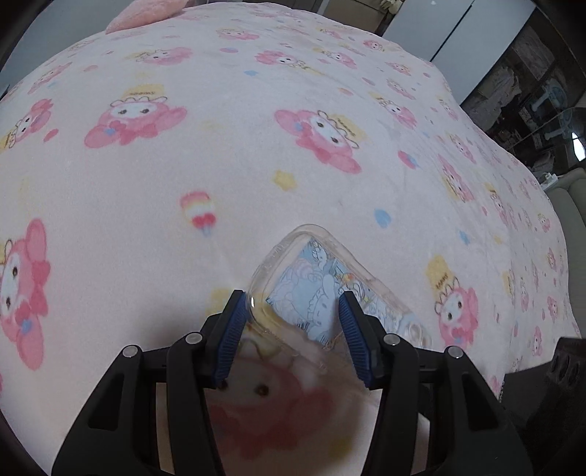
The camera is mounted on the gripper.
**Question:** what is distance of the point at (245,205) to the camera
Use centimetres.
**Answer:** about 13.3 cm

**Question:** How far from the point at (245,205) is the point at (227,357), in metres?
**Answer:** about 0.087 m

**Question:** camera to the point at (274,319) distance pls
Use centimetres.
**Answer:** about 11.1 cm

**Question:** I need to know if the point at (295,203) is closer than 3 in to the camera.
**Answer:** no

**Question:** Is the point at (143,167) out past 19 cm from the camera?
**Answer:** no

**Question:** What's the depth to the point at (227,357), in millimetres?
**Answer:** about 76 mm

